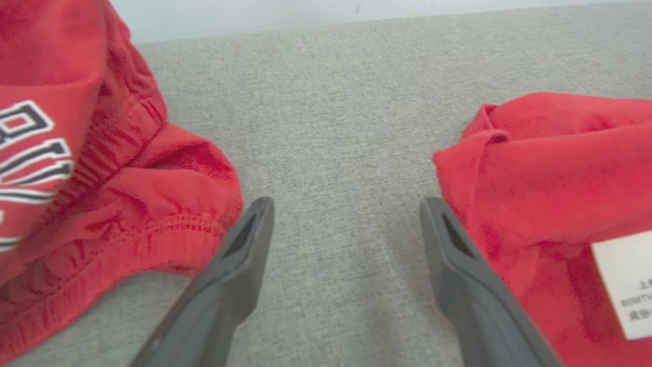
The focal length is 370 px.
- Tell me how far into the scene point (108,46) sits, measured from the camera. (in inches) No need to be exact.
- 5 in.
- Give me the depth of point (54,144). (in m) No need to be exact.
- 0.09 m.
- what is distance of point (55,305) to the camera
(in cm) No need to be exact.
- 13 cm.
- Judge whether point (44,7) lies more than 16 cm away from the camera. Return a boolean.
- False
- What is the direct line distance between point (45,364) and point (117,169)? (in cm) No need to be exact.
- 7 cm.
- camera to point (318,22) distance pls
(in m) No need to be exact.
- 0.44 m.
